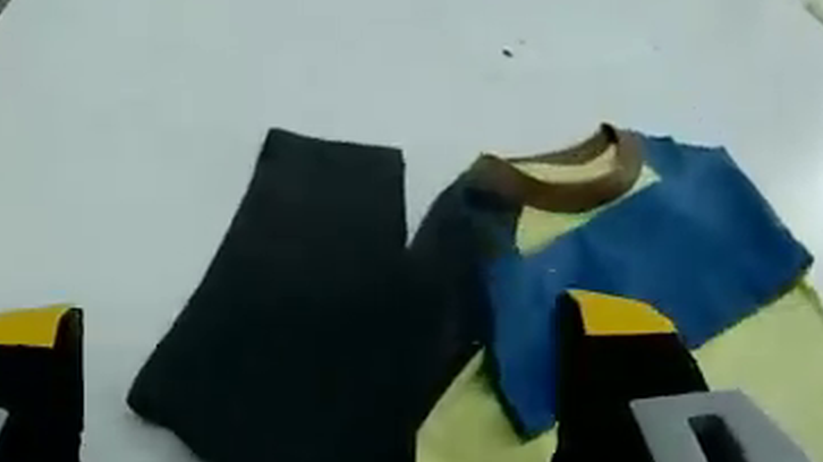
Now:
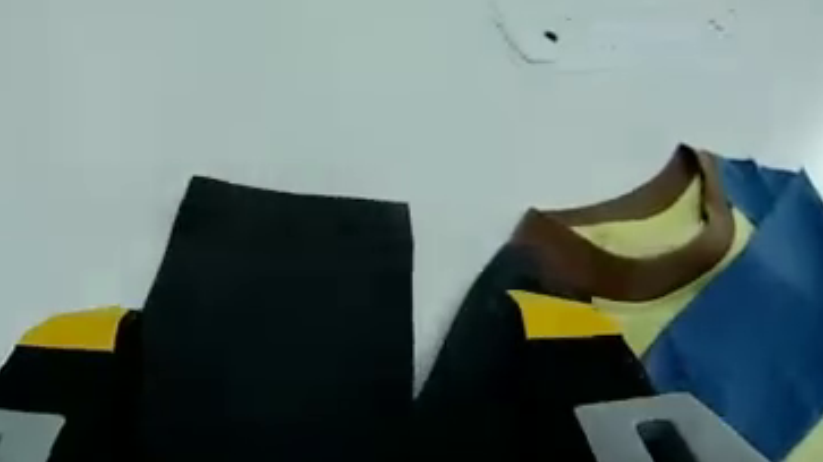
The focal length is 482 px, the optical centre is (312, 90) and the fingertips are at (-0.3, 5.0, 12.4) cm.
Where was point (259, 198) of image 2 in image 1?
[308, 144]
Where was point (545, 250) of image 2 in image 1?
[490, 175]
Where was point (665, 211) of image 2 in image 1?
[588, 162]
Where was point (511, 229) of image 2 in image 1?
[468, 164]
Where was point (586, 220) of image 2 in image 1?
[525, 162]
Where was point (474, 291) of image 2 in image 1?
[445, 194]
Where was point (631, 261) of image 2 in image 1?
[552, 185]
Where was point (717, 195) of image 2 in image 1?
[629, 155]
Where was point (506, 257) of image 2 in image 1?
[462, 179]
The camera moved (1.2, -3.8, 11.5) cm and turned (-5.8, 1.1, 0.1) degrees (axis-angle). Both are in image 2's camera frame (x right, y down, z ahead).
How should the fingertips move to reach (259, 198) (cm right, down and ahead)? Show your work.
Same point in image 1: (308, 144)
Lens distortion: small
With the camera's turn undone = (308, 144) rotated by (5.8, -1.1, -0.1) degrees = (299, 95)
Shift in y = 95 - 198 = -103 px
Pixels from centre = 95 - 90 = 5 px
Depth = (focal length * move down - pixels from centre * move ahead) / shift = (482 * (-3.8) - 5 * 11.5) / (-103) = (-1831.6 - 57.5) / (-103) = -1889.1 / (-103) = 18.3 cm
Right of the camera = (x - centre x) * depth / focal length = (259 - 312) * 18.3 / 482 = -2.0 cm
Down from the camera = (y - centre y) * depth / focal length = (198 - 90) * 18.3 / 482 = 4.1 cm
From the fingertips = (right, down, depth) - fingertips = (-2.0, 4.1, 18.3) - (-0.3, 5.0, 12.4) = (-1.7, -0.9, 5.9) cm
Would closing now pinch that exact spot? no
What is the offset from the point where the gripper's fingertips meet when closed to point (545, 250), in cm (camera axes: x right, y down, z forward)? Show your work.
Same point in image 1: (490, 175)
Lens distortion: too large to triangulate
Depth ≈ 15.9 cm
Right of the camera ≈ 8.8 cm
Down from the camera ≈ 6.0 cm
From the fingertips = (right, down, depth) - fingertips = (8.8, 6.0, 15.9) - (-0.3, 5.0, 12.4) = (9.1, 1.0, 3.5) cm
Would closing now pinch that exact spot? no
